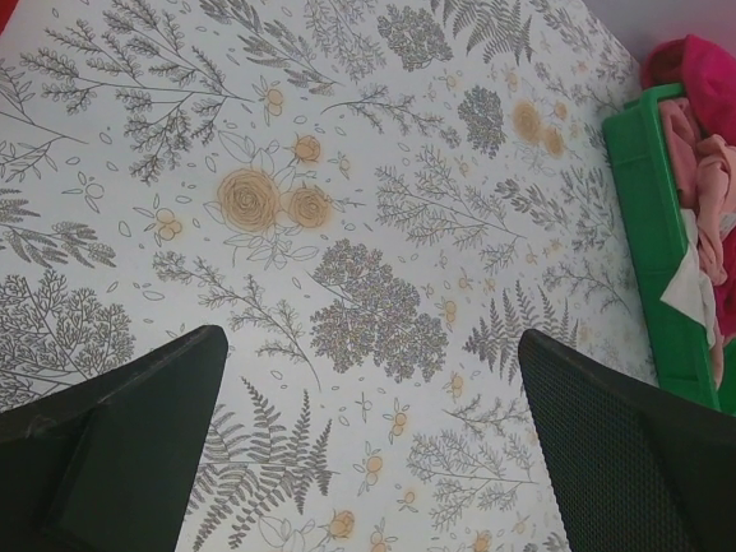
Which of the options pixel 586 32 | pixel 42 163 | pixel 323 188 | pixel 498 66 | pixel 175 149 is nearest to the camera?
pixel 42 163

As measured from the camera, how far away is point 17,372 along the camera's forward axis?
0.239 meters

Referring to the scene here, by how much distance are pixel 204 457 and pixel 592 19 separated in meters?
0.573

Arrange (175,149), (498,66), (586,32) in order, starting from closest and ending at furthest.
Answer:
(175,149) → (498,66) → (586,32)

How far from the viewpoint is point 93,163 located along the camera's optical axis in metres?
0.263

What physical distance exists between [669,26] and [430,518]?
23.07 inches

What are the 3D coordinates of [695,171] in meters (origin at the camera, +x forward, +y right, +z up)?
(0.487, 0.324, 0.103)

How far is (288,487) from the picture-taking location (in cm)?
31.1

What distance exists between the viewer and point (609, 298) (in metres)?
0.523

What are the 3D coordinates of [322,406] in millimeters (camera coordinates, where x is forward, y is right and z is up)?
(328, -30, -85)

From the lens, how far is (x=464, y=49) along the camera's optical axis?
0.426m

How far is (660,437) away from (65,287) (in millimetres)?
266

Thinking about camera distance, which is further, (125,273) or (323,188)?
(323,188)

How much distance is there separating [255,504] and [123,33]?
28.0cm

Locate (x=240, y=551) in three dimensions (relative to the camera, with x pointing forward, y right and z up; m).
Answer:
(0.292, -0.075, -0.162)

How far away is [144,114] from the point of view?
27.9 centimetres

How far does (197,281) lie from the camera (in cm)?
28.9

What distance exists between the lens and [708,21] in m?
0.548

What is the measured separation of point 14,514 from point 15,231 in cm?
22.4

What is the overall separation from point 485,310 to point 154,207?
0.874ft

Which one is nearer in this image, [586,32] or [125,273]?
[125,273]

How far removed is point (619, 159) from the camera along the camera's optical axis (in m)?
0.529
